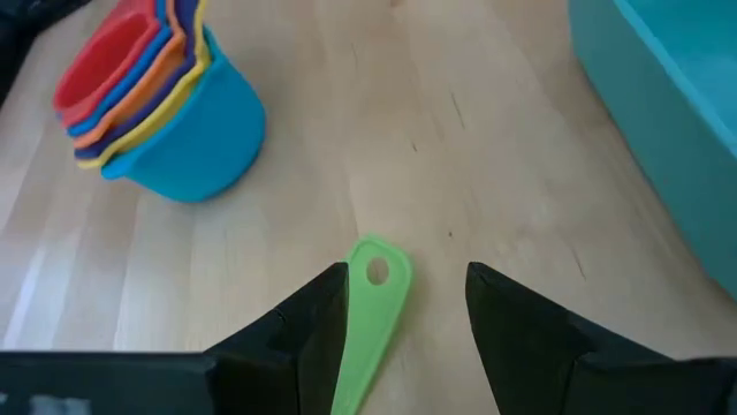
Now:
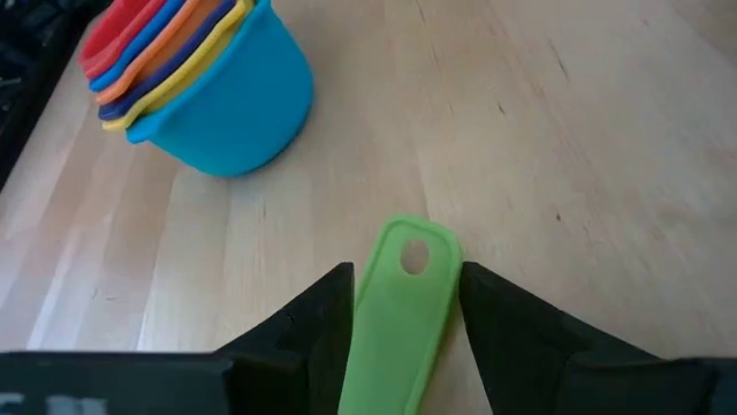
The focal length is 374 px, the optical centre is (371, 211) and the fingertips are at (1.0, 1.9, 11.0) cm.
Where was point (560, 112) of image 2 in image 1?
[455, 151]
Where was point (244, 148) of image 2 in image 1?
[205, 176]
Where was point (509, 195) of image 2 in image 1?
[418, 217]
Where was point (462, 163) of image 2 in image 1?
[384, 191]
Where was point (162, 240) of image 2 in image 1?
[131, 256]
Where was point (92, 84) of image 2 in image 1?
[70, 130]
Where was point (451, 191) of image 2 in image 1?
[376, 215]
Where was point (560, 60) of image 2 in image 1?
[457, 106]
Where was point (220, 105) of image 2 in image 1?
[184, 145]
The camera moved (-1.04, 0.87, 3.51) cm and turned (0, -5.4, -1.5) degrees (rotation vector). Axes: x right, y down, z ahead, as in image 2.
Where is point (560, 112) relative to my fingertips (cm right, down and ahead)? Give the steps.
Match in image 1: (455, 151)
Lens distortion: small
Without the rotation = (455, 151) rotated by (0, 5.4, 1.5) degrees = (495, 152)
Parallax in x = 495 - 560 = -65 px
Pixels from centre = 495 - 371 = 124 px
Depth = (focal length · move right - pixels from centre · move ahead) / parallax = (374 · (-1.04) - 124 · 3.51) / (-65) = (-388.96 - 435.24) / (-65) = -824.2 / (-65) = 12.7 cm
Right of the camera = (x - centre x) · depth / focal length = (560 - 371) · 12.7 / 374 = 6.4 cm
Down from the camera = (y - centre y) · depth / focal length = (112 - 211) · 12.7 / 374 = -3.4 cm
Offset = (right, down, depth) - fingertips = (6.4, -3.4, 12.7) - (1.0, 1.9, 11.0) = (5.4, -5.3, 1.7) cm
Between the fingers? no
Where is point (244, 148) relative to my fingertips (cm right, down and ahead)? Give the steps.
Match in image 1: (205, 176)
Lens distortion: small
Without the rotation = (205, 176) rotated by (0, 5.4, 1.5) degrees = (247, 174)
Parallax in y = 174 - 148 = 26 px
Pixels from centre = 174 - 211 = -37 px
Depth = (focal length · move down - pixels from centre · move ahead) / parallax = (374 · 0.87 - (-37) · 3.51) / 26 = (325.38 - (-129.87)) / 26 = 455.25 / 26 = 17.5 cm
Right of the camera = (x - centre x) · depth / focal length = (244 - 371) · 17.5 / 374 = -5.9 cm
Down from the camera = (y - centre y) · depth / focal length = (148 - 211) · 17.5 / 374 = -2.9 cm
Offset = (right, down, depth) - fingertips = (-5.9, -2.9, 17.5) - (1.0, 1.9, 11.0) = (-6.9, -4.8, 6.5) cm
Between the fingers? no
